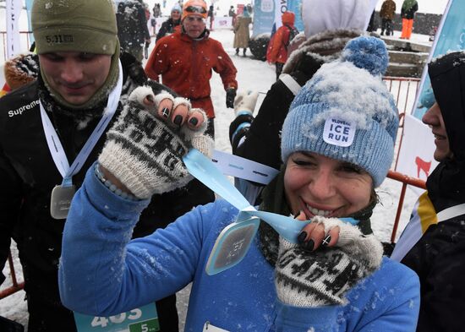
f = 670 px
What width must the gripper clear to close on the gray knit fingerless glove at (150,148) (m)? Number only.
0.110

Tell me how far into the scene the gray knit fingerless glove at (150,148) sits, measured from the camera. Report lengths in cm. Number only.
77.9

